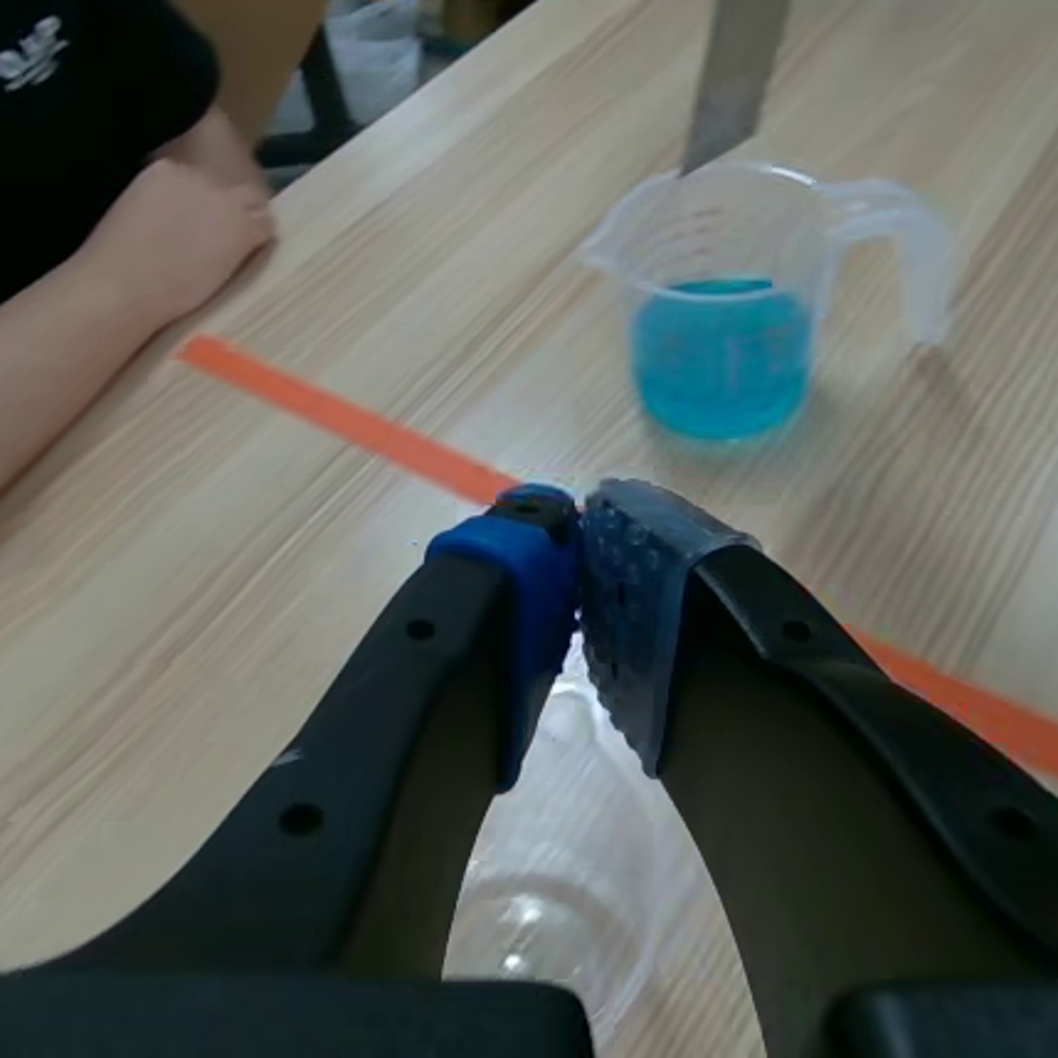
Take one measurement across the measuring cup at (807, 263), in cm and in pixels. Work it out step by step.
Actual span ≈ 12.3 cm
Edges: (629, 337), (932, 212)
Span in the image = √((932 - 629)² + (337 - 212)²) = 328 px
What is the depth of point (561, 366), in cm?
46.5
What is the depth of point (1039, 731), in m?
0.310
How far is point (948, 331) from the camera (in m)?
0.438
